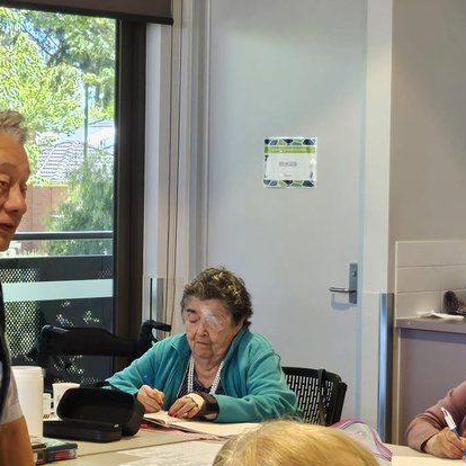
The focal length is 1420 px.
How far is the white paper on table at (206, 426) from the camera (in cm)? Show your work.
Edges: (143, 417), (251, 429)
True size ~ 32.4 cm
Size in pixels = sqrt((251 - 143)**2 + (429 - 417)**2) = 109 px
Depth = focal length * true size / size in pixels = 1420 * 32.4 / 109 = 422.1 cm
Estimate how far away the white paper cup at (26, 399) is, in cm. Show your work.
Edges: (24, 365), (39, 439)
True size ~ 19.1 cm
Size in pixels = sqrt((39 - 24)**2 + (439 - 365)**2) = 76 px
Depth = focal length * true size / size in pixels = 1420 * 19.1 / 76 = 356.9 cm
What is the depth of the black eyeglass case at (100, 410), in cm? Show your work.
Edges: (59, 399), (143, 420)
True size ~ 24.7 cm
Size in pixels = sqrt((143 - 59)**2 + (420 - 399)**2) = 87 px
Depth = focal length * true size / size in pixels = 1420 * 24.7 / 87 = 403.1 cm
